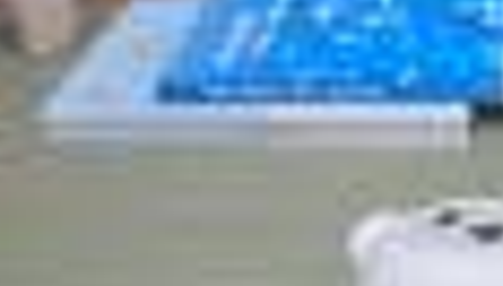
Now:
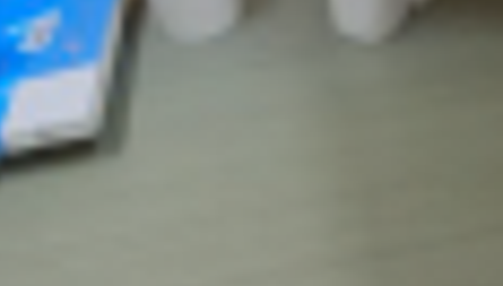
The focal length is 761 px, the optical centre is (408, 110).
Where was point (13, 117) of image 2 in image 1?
out of view
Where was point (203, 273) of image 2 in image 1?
out of view
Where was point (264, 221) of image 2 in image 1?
out of view
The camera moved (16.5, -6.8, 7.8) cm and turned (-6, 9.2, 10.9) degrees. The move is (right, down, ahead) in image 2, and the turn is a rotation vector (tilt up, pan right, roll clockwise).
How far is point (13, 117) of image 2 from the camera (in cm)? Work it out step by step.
Same point in image 1: out of view, so can't triangulate
Depth by eye ≈ 32.0 cm
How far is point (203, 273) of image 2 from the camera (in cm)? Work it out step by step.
Same point in image 1: out of view, so can't triangulate
Depth by eye ≈ 27.8 cm
